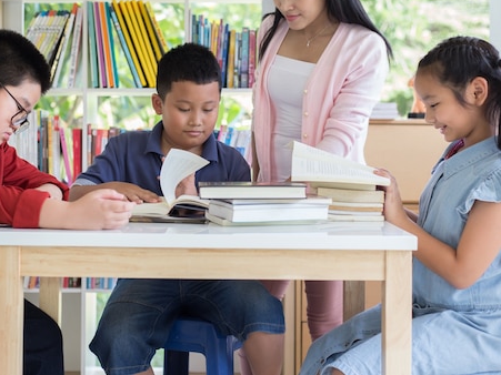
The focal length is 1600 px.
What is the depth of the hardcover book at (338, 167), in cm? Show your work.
Edges: (291, 156), (389, 185)
Actual size ≈ 22.4 cm
Apparent size = √((389 − 291)² + (185 − 156)²) = 102 px
Depth = focal length × actual size ÷ apparent size = 1600 × 22.4 ÷ 102 = 351.4 cm
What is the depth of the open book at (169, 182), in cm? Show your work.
Edges: (133, 208), (207, 208)
Actual size ≈ 16.9 cm
Apparent size = 207 − 133 = 74 px
Depth = focal length × actual size ÷ apparent size = 1600 × 16.9 ÷ 74 = 365.4 cm
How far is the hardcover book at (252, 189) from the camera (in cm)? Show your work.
Edges: (198, 190), (306, 190)
Actual size ≈ 23.3 cm
Apparent size = 306 − 198 = 108 px
Depth = focal length × actual size ÷ apparent size = 1600 × 23.3 ÷ 108 = 345.2 cm
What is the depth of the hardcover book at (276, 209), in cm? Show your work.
Edges: (207, 212), (329, 210)
Actual size ≈ 26.1 cm
Apparent size = √((329 − 207)² + (212 − 210)²) = 122 px
Depth = focal length × actual size ÷ apparent size = 1600 × 26.1 ÷ 122 = 342.3 cm
